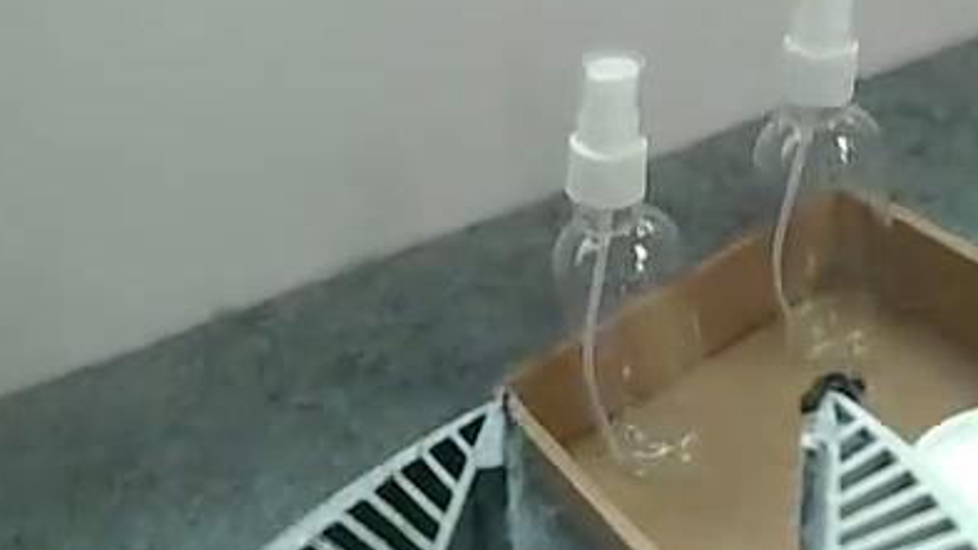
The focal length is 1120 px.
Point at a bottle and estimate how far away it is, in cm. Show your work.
Position in the image: (618, 252)
Edges: (557, 277), (683, 249)
Size in the image = √((683 − 557)² + (277 − 249)²) = 129 px
Actual size ≈ 3.9 cm
Depth = focal length × actual size ÷ size in the image = 1120 × 3.9 ÷ 129 = 33.9 cm
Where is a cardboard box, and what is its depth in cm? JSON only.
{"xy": [966, 329], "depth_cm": 37.7}
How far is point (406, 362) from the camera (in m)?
0.44
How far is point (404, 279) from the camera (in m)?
0.49
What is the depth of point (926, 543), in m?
0.10
